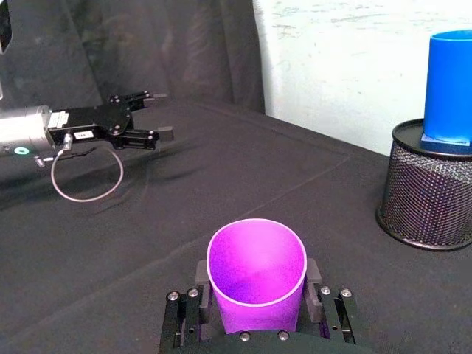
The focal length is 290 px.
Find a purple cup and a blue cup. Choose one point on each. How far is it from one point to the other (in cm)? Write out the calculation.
Purple cup: pixel (256, 259), depth: about 17.4 cm
Blue cup: pixel (448, 108), depth: about 23.4 cm
Gap in the image plane: about 19.2 cm
Depth gap = 23.4 - 17.4 = 6.0 cm
Total distance = sqrt(gap in the image plane^2 + depth gap^2) = sqrt(19.2^2 + 6.0^2) = 20.1 cm
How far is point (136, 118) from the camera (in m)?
0.74
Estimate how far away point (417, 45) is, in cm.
57.8
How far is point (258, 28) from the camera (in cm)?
98.7
